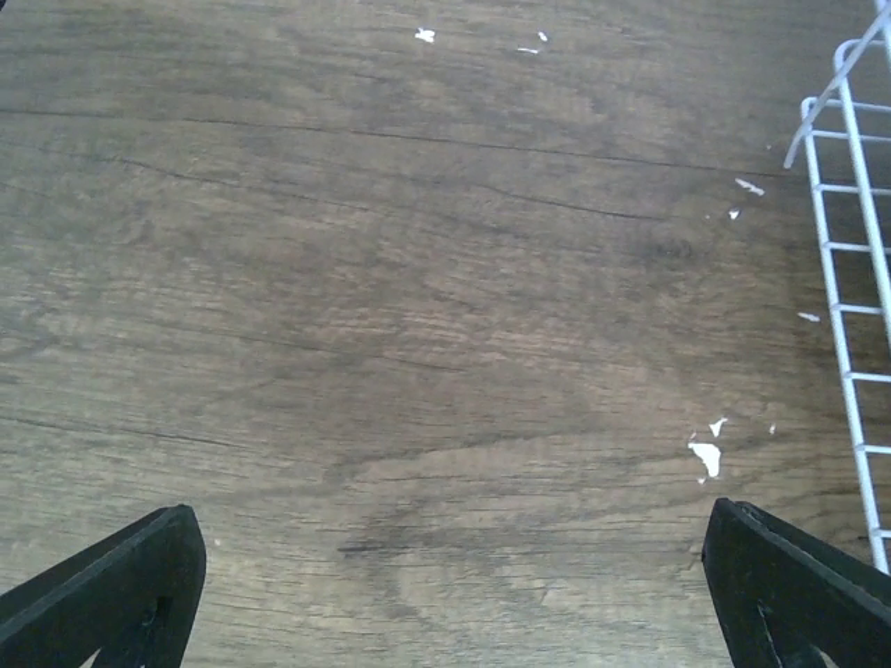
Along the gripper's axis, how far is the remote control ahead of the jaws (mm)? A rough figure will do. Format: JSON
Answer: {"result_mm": null}
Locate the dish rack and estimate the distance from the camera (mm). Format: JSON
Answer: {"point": [849, 279], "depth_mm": 257}
